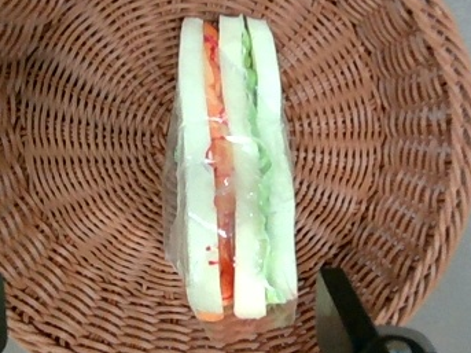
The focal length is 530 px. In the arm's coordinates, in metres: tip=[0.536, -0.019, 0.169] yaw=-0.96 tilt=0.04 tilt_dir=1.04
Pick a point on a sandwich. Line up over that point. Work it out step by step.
Sandwich: pixel (235, 168)
Spot straight below the gripper: (206, 209)
Offset right in the picture ≈ 0.011 m
Offset up in the picture ≈ 0.014 m
Picture right, in the arm's axes = (cos(yaw), sin(yaw)) = (cos(-0.96), sin(-0.96)) = (0.574, -0.819)
Picture up, in the arm's axes = (-sin(yaw), cos(yaw)) = (0.819, 0.574)
Move = offset right × picture right + offset up × picture up = 0.011 × (0.574, -0.819) + 0.014 × (0.819, 0.574) = (0.018, -0.001) m
Target = tip + move = (0.536, -0.019) + (0.018, -0.001) = (0.554, -0.020) m
Distance to move = √(0.018² + (-0.001)²) = 0.018 m
Lined up before moving (within 0.02 m)? 0.018 < 0.02, so yes
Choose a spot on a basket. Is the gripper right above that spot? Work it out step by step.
Basket: pixel (40, 124)
Spot straight below the gripper: (206, 209)
Offset right in the picture ≈ -0.104 m
Offset up in the picture ≈ 0.021 m
Picture right, in the arm's axes = (cos(yaw), sin(yaw)) = (cos(-0.96), sin(-0.96)) = (0.574, -0.819)
Picture up, in the arm's axes = (-sin(yaw), cos(yaw)) = (0.819, 0.574)
Move = offset right × picture right + offset up × picture up = -0.104 × (0.574, -0.819) + 0.021 × (0.819, 0.574) = (-0.042, 0.097) m
Target = tip + move = (0.536, -0.019) + (-0.042, 0.097) = (0.494, 0.078) m
Distance to move = √((-0.042)² + 0.097²) = 0.106 m
Lined up (within 0.02 m)? 0.106 ≥ 0.02, so no
